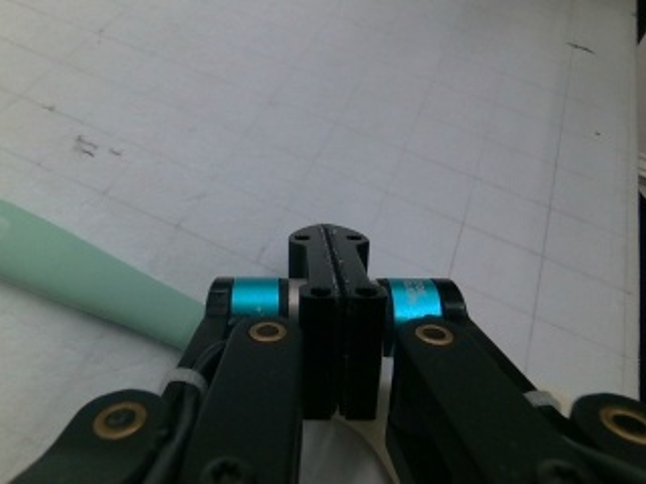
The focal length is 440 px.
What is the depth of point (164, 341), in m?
0.10
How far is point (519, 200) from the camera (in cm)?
13.6
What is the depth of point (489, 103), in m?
0.16
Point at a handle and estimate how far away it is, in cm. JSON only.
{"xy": [27, 251], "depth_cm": 10.6}
